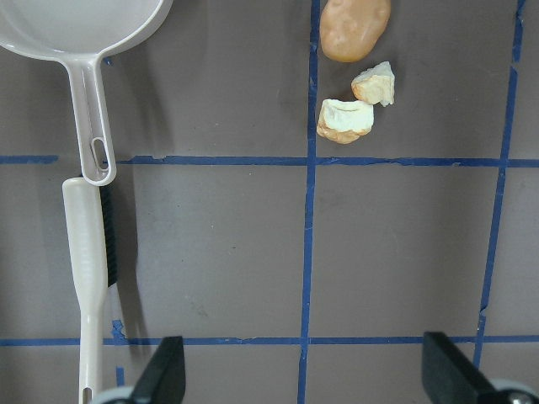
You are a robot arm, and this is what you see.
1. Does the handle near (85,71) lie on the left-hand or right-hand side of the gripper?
left
